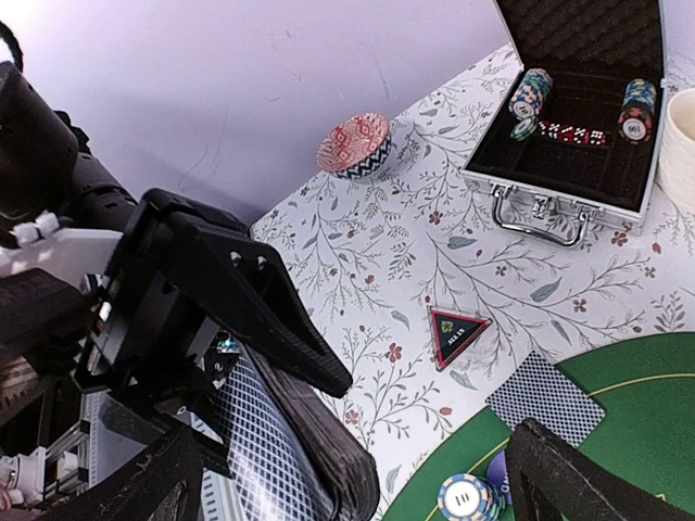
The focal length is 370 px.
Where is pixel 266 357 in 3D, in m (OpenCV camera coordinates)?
(-0.028, 0.034, 0.122)

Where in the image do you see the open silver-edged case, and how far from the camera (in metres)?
(576, 119), 0.369 metres

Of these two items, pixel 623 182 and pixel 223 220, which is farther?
pixel 623 182

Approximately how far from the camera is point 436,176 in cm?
45.4

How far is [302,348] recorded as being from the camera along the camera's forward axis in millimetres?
126

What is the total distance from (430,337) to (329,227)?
9.03 inches

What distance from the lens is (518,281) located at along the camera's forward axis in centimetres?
32.5

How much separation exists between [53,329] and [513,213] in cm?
38.9

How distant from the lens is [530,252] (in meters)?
0.333

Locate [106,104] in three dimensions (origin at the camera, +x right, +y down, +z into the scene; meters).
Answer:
(-0.391, -0.248, 0.473)

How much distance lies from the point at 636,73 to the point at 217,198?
2.243 feet

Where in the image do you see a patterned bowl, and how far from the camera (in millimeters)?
(356, 144), 544 millimeters

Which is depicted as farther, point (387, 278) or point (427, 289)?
point (387, 278)

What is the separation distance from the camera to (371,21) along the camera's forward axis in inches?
20.18

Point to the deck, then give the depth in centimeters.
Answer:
(255, 456), 10.4 centimeters

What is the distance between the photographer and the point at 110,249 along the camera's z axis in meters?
0.124

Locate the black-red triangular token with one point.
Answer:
(456, 334)

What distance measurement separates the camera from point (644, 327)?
0.236 metres

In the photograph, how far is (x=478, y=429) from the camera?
0.272 metres

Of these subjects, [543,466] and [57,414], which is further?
[57,414]

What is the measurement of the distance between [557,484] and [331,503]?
5.7cm
